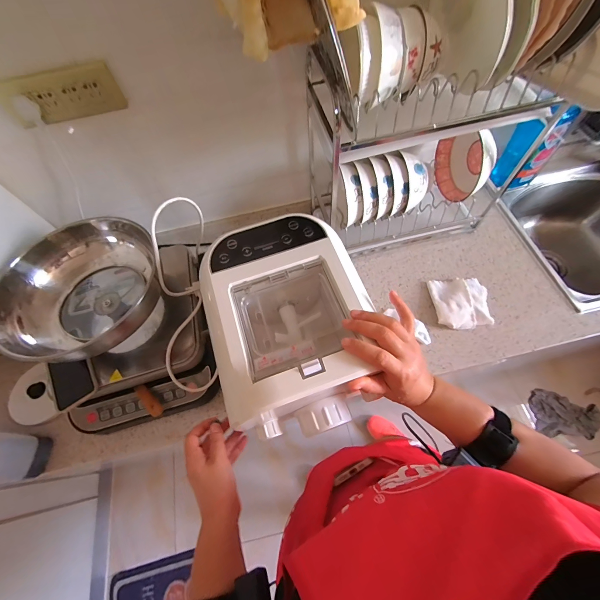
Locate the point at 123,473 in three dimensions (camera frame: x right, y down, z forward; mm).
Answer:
(-706, 692, 1124)

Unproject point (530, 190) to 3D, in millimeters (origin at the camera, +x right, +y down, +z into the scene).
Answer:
(656, -312, 801)

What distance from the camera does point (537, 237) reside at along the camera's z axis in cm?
93.1

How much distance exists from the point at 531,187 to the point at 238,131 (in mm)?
805

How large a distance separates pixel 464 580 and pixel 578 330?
67.1 centimetres

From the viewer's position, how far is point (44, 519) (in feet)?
2.843

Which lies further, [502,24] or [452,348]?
[452,348]

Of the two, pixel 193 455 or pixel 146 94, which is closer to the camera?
pixel 193 455

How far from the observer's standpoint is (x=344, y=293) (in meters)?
0.399

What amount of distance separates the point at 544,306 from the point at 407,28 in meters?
0.630

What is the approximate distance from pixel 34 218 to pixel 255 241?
560mm

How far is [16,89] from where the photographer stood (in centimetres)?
44.1

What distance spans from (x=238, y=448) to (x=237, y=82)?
0.678 m

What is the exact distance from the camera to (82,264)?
1.892ft

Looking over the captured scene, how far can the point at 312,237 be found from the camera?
0.444 meters

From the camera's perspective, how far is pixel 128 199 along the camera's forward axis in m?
0.645

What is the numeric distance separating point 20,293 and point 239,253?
0.419 m

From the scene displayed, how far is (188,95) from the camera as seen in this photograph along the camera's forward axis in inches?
22.42

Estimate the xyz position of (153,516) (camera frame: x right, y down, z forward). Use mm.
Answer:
(-559, 828, 1075)

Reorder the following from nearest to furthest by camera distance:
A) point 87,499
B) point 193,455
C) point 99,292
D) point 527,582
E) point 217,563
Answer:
point 527,582
point 217,563
point 193,455
point 99,292
point 87,499

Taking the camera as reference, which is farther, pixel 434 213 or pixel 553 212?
pixel 553 212

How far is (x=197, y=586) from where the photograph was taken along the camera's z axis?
0.315 m

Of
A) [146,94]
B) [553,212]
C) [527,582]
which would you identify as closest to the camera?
[527,582]
